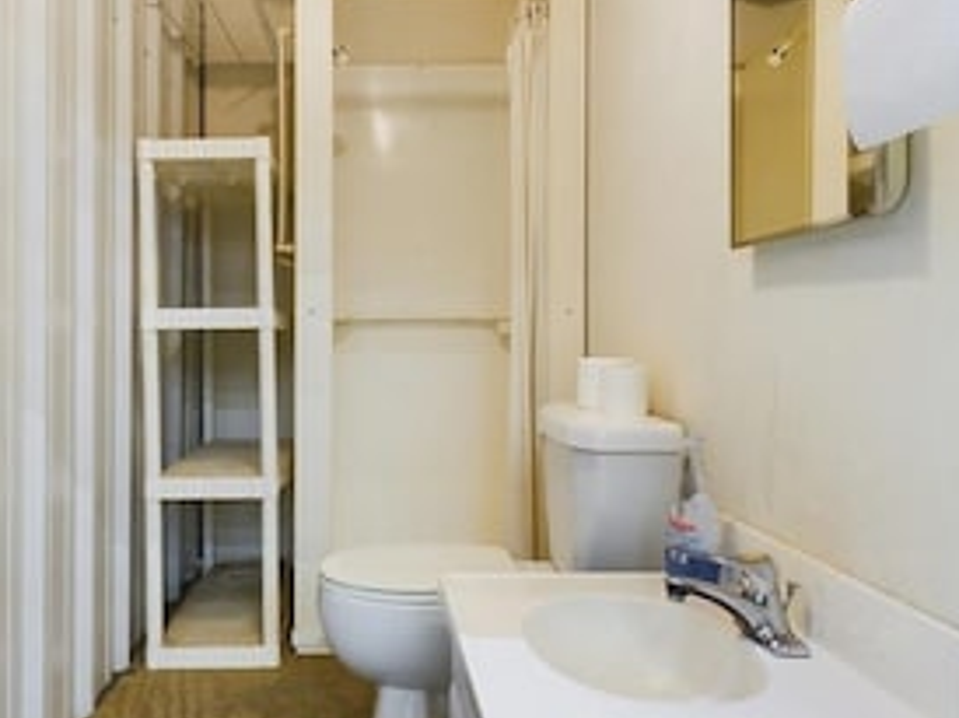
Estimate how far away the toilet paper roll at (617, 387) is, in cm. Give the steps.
Edges: (576, 387), (648, 387)
True size ≈ 14.5 cm
Apparent size = 648 - 576 = 72 px
Focal length ≈ 930 px
Depth = focal length × true size / apparent size = 930 × 14.5 / 72 = 187.3 cm
